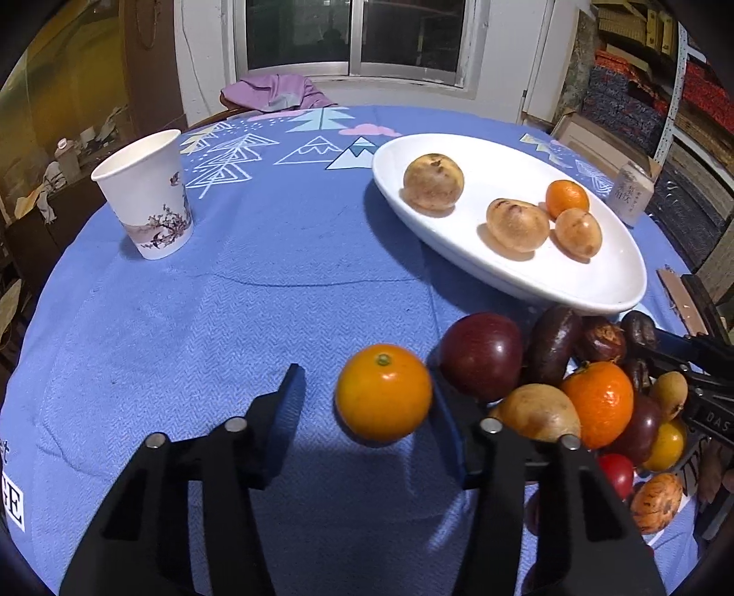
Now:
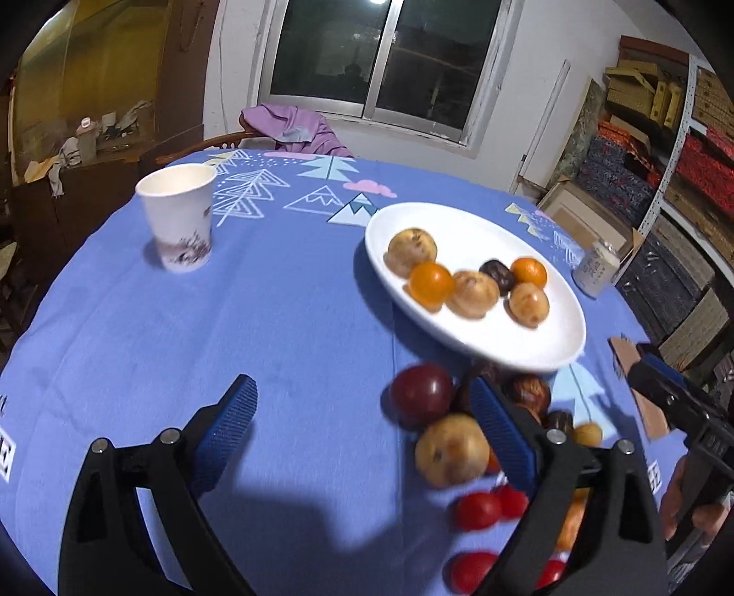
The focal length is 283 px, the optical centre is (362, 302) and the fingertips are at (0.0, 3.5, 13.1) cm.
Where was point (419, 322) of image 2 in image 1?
[464, 265]
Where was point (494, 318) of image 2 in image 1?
[544, 253]
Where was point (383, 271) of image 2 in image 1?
[404, 207]
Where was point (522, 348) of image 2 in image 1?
[587, 285]
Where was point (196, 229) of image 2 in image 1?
[165, 202]
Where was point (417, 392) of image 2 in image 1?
[478, 355]
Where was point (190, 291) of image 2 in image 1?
[170, 275]
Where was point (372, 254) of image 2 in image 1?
[386, 189]
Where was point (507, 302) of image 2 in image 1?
[553, 232]
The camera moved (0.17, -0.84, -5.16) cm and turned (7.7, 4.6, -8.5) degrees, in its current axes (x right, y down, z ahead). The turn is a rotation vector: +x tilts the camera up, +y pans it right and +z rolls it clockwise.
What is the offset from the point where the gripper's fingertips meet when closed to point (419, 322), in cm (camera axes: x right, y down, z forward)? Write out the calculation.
Same point in image 1: (464, 265)
Lens distortion: too large to triangulate
Estimated depth ≈ 20.2 cm
Right of the camera ≈ 4.2 cm
Down from the camera ≈ 1.5 cm
From the fingertips = (right, down, depth) - fingertips = (4.2, 1.5, 20.2) - (0.0, 3.5, 13.1) = (4.2, -2.0, 7.1) cm
Between the fingers? no
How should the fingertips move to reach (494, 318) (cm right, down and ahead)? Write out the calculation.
Same point in image 1: (544, 253)
Lens distortion: too large to triangulate
Estimated depth ≈ 25.0 cm
Right of the camera ≈ 12.7 cm
Down from the camera ≈ 1.6 cm
From the fingertips = (right, down, depth) - fingertips = (12.7, 1.6, 25.0) - (0.0, 3.5, 13.1) = (12.7, -1.9, 11.9) cm
Between the fingers? no
